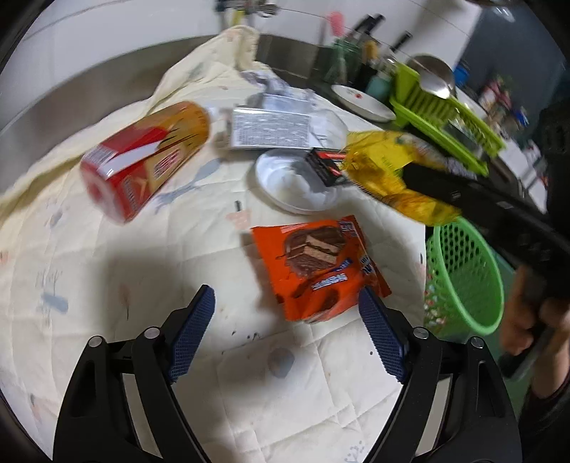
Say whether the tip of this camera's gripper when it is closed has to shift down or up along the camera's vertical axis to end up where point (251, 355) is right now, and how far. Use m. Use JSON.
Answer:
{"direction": "down", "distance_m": 0.053}

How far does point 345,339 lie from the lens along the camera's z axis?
15.6cm

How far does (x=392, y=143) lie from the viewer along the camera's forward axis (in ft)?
0.398

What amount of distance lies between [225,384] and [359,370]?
102 mm

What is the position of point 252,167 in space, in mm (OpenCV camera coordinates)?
(-40, -72, 242)

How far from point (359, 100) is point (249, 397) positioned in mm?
678

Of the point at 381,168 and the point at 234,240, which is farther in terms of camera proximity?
the point at 234,240

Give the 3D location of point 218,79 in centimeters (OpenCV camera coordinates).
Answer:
(-15.3, -34.0, 39.3)

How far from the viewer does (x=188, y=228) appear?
0.179 meters

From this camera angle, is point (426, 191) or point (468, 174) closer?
point (426, 191)

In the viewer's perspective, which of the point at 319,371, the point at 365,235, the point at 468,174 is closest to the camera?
the point at 319,371

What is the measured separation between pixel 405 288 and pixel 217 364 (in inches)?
7.44

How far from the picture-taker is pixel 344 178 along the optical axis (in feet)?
0.712

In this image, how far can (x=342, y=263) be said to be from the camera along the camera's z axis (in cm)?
15.8

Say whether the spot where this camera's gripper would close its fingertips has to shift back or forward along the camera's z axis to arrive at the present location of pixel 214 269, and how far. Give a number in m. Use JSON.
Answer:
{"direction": "forward", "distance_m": 0.034}

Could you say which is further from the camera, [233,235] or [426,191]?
[233,235]

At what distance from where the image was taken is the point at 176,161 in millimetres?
189

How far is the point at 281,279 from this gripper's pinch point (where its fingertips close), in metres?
0.018

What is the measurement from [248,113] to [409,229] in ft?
0.768

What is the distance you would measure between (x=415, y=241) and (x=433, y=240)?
132 mm

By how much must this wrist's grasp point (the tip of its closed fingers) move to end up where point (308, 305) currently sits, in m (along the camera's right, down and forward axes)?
(0.014, 0.012, 0.002)

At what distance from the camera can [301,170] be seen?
0.828ft

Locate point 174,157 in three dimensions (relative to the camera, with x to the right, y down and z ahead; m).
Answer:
(-0.107, -0.069, 0.182)

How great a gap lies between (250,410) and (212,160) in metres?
0.245

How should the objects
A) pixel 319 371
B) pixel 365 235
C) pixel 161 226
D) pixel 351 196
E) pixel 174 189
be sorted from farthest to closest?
pixel 351 196 → pixel 365 235 → pixel 174 189 → pixel 161 226 → pixel 319 371

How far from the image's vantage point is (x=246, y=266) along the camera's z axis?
173mm

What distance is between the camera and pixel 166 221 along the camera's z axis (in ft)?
0.580
